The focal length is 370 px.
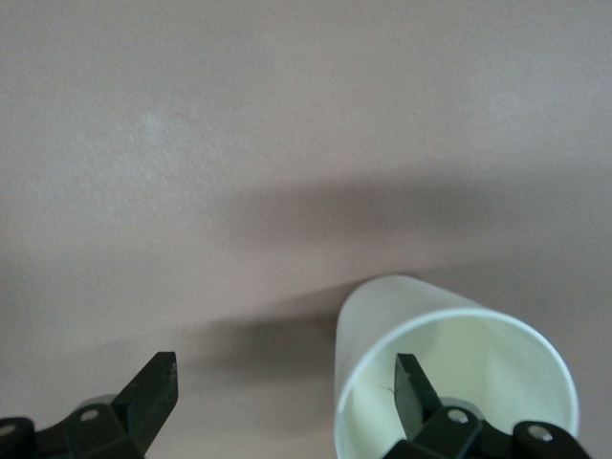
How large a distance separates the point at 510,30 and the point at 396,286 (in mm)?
137

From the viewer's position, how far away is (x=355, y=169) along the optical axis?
186 millimetres

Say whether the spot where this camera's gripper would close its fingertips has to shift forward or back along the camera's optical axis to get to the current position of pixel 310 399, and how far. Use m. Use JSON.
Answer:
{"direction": "forward", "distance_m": 0.036}

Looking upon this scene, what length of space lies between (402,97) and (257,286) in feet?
0.39

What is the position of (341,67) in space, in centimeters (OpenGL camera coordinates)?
(1.6, 8.1, -17.9)

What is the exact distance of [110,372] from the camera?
0.635 ft

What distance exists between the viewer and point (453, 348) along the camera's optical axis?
0.19 meters

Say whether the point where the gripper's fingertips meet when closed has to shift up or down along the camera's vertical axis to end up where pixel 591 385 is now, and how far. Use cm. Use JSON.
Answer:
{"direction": "down", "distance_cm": 2.3}

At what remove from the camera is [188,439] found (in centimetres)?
20.1

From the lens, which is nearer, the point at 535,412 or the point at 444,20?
the point at 535,412

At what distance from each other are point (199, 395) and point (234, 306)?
5.3 centimetres

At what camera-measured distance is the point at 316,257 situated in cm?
19.1

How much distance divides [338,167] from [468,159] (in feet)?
0.22

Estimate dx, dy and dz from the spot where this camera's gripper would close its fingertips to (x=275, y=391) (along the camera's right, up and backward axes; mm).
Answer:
(-8, -23, -35)

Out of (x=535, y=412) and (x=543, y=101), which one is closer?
(x=535, y=412)

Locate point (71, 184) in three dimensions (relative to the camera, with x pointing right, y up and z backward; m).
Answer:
(-0.117, 0.024, -0.180)

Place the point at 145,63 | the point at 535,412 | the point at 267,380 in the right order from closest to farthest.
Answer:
the point at 535,412 → the point at 145,63 → the point at 267,380

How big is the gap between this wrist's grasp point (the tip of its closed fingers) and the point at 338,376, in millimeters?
39

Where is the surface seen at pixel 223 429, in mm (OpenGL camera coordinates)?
(-47, -107, -201)

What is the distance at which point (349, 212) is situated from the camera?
0.19m

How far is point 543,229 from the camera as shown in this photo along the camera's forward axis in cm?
19.4

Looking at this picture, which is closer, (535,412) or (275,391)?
(535,412)

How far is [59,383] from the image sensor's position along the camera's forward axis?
0.19m

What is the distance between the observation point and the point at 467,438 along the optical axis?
9.5 cm

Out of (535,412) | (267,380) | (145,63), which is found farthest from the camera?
(267,380)

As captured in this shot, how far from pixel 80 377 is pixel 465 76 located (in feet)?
0.82

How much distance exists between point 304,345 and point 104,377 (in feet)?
0.35
